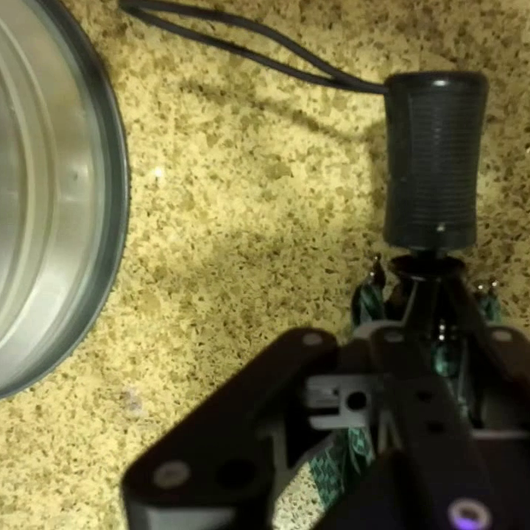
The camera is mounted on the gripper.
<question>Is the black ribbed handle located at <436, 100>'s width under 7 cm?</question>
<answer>yes</answer>
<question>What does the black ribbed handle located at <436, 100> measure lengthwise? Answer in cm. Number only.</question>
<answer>5.2</answer>
